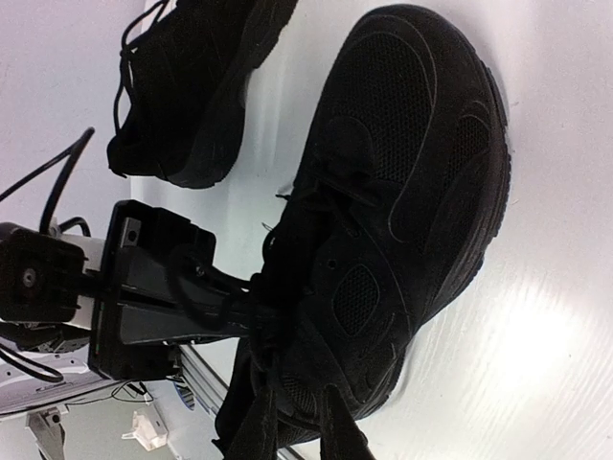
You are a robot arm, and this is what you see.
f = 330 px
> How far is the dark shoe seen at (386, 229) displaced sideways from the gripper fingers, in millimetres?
33 right
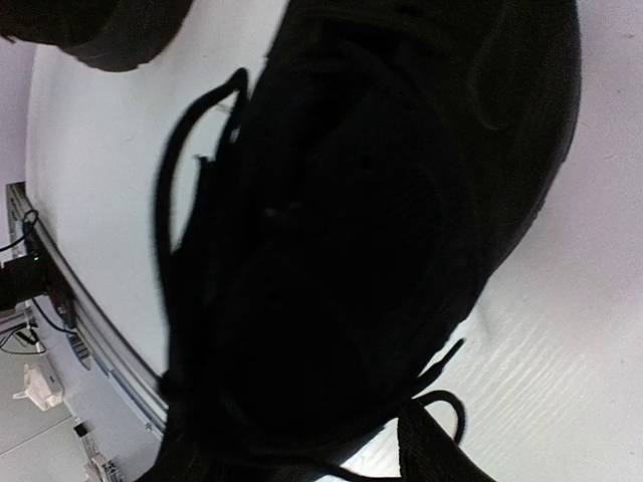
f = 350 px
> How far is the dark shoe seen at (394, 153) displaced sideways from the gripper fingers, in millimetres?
13 right
